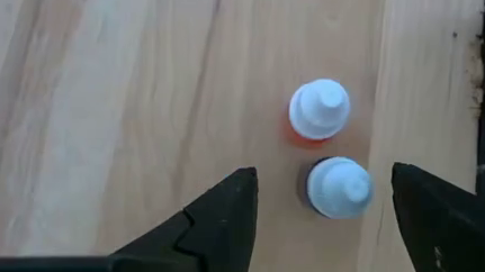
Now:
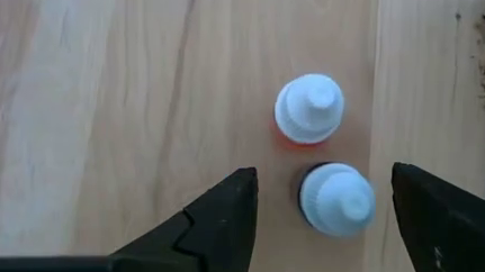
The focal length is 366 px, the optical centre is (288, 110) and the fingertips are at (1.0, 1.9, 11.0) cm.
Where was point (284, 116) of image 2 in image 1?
[297, 113]
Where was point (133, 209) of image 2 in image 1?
[155, 193]
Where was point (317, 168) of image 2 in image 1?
[323, 161]
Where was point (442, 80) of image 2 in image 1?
[438, 91]
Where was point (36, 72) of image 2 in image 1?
[77, 64]
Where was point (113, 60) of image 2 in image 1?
[144, 57]
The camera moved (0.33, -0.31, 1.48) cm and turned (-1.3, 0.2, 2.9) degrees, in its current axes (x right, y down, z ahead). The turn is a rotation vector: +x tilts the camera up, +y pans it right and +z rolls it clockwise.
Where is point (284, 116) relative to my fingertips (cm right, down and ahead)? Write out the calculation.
Same point in image 1: (297, 113)
Lens distortion: small
With the camera's turn undone = (297, 113) rotated by (1.3, -0.2, -2.9) degrees = (296, 104)
Shift in x = 296 - 284 = 12 px
Pixels from centre = 296 - 288 = 8 px
Depth = (focal length * move right - pixels from centre * move ahead) / shift = (366 * 0.33 - 8 * 1.48) / 12 = (120.78 - 11.84) / 12 = 108.94 / 12 = 9.1 cm
Right of the camera = (x - centre x) * depth / focal length = (284 - 288) * 9.1 / 366 = -0.1 cm
Down from the camera = (y - centre y) * depth / focal length = (116 - 110) * 9.1 / 366 = 0.1 cm
Offset = (right, down, depth) - fingertips = (-0.1, 0.1, 9.1) - (1.0, 1.9, 11.0) = (-1.1, -1.8, -1.9) cm
Between the fingers? no
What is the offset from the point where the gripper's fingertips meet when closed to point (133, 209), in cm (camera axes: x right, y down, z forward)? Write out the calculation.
Same point in image 1: (155, 193)
Lens distortion: small
With the camera's turn undone = (155, 193) rotated by (1.3, -0.2, -2.9) degrees = (158, 191)
Shift in x = 158 - 133 = 25 px
Pixels from centre = 158 - 288 = -130 px
Depth = (focal length * move right - pixels from centre * move ahead) / shift = (366 * 0.33 - (-130) * 1.48) / 25 = (120.78 - (-192.4)) / 25 = 313.18 / 25 = 12.5 cm
Right of the camera = (x - centre x) * depth / focal length = (133 - 288) * 12.5 / 366 = -5.3 cm
Down from the camera = (y - centre y) * depth / focal length = (209 - 110) * 12.5 / 366 = 3.4 cm
Offset = (right, down, depth) - fingertips = (-5.3, 3.4, 12.5) - (1.0, 1.9, 11.0) = (-6.3, 1.5, 1.5) cm
Between the fingers? no
